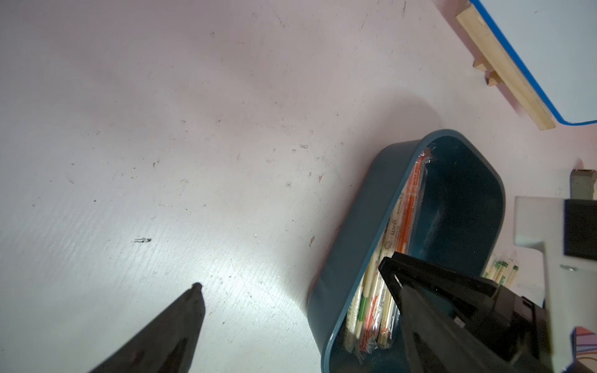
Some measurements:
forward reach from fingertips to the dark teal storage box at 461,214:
16.5 centimetres
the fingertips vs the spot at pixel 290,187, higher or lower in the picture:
lower
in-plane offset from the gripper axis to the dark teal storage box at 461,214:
right by 21.4 centimetres, down by 6.9 centimetres
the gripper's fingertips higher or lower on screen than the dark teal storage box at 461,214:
lower
